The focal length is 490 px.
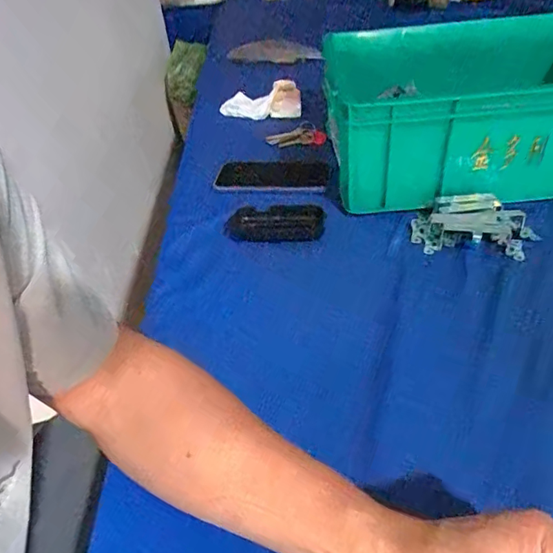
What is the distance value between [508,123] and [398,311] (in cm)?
24.4

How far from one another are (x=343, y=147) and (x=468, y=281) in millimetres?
223

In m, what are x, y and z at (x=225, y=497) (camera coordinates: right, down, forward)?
(-0.033, 0.142, 0.312)

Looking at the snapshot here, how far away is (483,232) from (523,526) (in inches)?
13.62

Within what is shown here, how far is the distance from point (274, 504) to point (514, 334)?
0.38 metres

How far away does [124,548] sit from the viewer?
0.33 meters

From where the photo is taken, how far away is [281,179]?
2.248 feet

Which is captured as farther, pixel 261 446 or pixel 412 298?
pixel 412 298

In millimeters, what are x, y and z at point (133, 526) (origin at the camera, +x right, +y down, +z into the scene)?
(-101, 176, 342)

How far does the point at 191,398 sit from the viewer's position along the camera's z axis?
0.34 metres

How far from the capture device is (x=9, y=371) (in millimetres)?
272

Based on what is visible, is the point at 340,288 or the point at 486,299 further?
the point at 340,288

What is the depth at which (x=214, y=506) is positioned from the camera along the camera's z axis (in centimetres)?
31.7

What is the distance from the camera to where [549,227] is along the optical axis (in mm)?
540

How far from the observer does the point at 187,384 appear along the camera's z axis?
0.35 meters

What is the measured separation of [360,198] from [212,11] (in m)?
1.23

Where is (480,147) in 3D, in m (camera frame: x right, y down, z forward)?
(0.240, -0.151, 0.571)

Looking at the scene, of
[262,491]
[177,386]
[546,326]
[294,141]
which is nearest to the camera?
[262,491]

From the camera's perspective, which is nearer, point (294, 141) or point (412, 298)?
point (412, 298)

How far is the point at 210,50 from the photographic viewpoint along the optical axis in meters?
1.39

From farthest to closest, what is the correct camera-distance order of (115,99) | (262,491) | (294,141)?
1. (115,99)
2. (294,141)
3. (262,491)

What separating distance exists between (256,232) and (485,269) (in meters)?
0.28

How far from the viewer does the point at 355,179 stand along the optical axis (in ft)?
2.09
